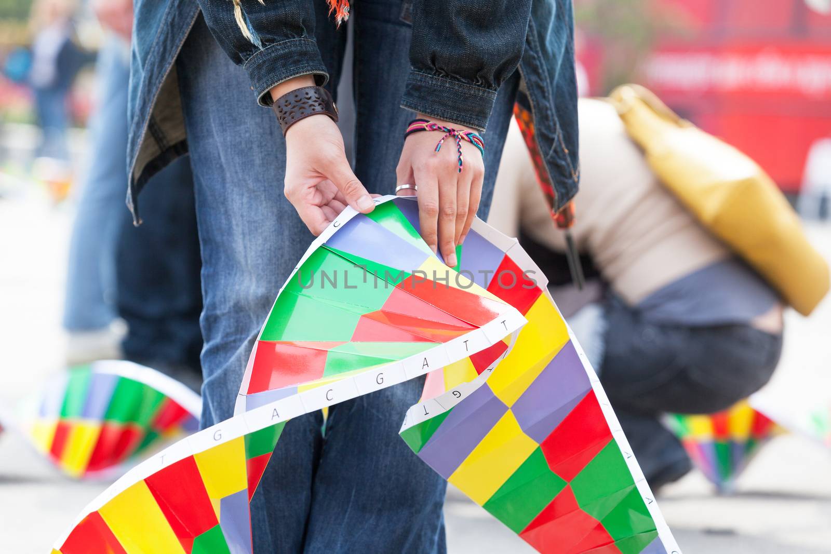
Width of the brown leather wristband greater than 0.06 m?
no
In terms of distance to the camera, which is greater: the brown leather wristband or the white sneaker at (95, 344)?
the white sneaker
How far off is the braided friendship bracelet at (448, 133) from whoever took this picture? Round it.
1.4 m
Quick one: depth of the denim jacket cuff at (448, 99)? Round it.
1.4 m
